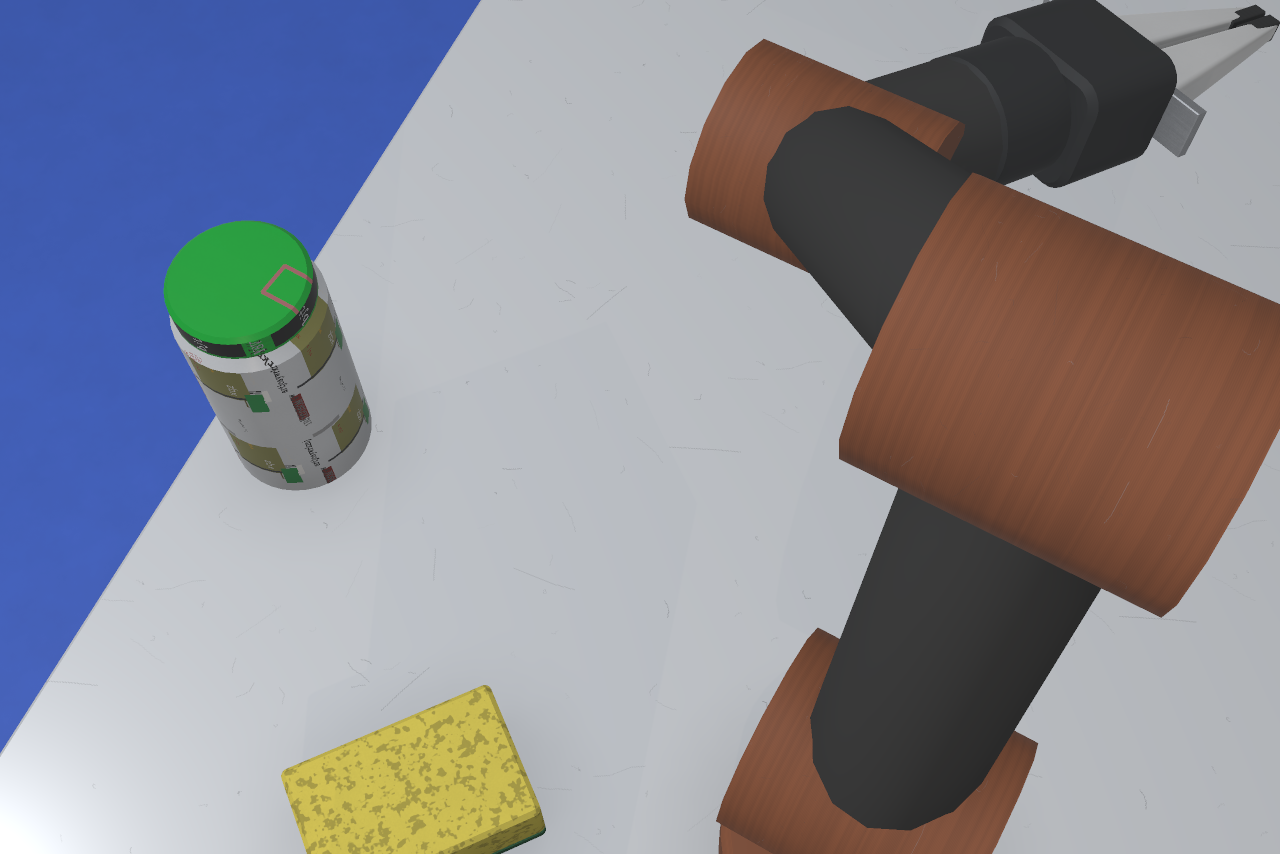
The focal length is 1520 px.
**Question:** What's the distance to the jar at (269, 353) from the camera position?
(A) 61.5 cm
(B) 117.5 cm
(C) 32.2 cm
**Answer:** (A) 61.5 cm

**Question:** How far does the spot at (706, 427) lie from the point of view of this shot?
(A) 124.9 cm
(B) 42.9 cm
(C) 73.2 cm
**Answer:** (C) 73.2 cm

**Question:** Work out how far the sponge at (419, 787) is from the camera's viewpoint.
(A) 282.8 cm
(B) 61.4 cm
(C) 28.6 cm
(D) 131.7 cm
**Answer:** (B) 61.4 cm

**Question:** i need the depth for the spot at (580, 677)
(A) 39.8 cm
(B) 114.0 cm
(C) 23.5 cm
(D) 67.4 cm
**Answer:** (D) 67.4 cm

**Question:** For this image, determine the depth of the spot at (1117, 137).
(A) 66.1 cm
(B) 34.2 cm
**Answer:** (A) 66.1 cm

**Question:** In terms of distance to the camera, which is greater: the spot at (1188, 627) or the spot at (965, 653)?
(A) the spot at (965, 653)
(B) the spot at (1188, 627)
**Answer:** (B) the spot at (1188, 627)

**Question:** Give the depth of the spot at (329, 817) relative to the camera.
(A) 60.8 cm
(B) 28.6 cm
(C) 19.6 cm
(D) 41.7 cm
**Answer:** (A) 60.8 cm

